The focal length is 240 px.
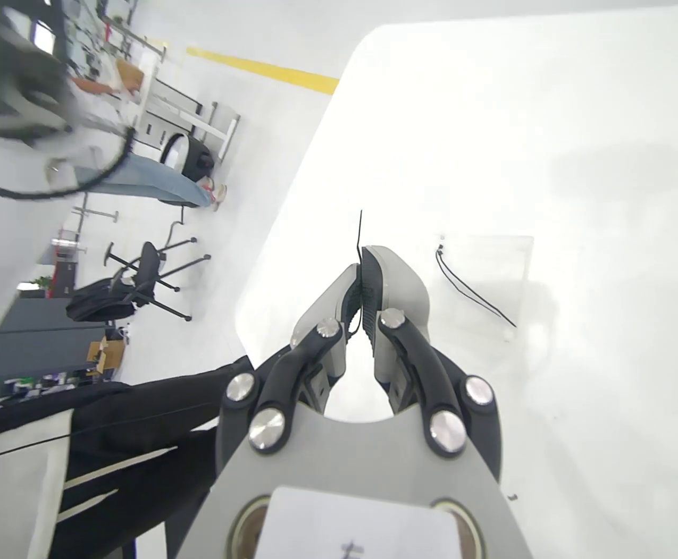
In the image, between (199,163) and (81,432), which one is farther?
(199,163)

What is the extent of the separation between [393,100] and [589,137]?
229mm

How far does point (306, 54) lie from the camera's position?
1.590m

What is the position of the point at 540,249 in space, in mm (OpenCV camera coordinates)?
(175, -26, 188)

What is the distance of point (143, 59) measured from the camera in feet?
6.626

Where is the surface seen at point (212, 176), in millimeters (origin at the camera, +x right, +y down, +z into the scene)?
(-1277, -1073, 2466)

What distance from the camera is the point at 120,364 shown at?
149.99 inches

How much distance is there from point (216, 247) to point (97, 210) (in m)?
4.830

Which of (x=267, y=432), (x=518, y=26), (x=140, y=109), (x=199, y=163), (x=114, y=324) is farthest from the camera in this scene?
(x=114, y=324)

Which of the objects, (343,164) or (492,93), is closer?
(492,93)

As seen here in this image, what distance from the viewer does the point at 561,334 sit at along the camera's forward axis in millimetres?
177

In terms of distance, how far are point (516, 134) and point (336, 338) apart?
0.267m

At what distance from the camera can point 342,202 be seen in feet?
1.142

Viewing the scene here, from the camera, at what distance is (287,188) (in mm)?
1609

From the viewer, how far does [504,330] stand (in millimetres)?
204

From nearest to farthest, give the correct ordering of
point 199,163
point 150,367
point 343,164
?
point 343,164, point 199,163, point 150,367

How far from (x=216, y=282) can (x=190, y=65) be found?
10.780ft

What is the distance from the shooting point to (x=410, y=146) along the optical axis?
280 millimetres

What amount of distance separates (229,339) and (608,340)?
2.091 m

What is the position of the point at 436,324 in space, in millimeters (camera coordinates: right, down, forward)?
(103, 46, 244)

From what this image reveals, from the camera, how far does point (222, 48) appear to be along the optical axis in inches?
102.50

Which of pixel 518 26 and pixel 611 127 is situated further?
pixel 518 26

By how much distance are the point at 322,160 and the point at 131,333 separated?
4.442m
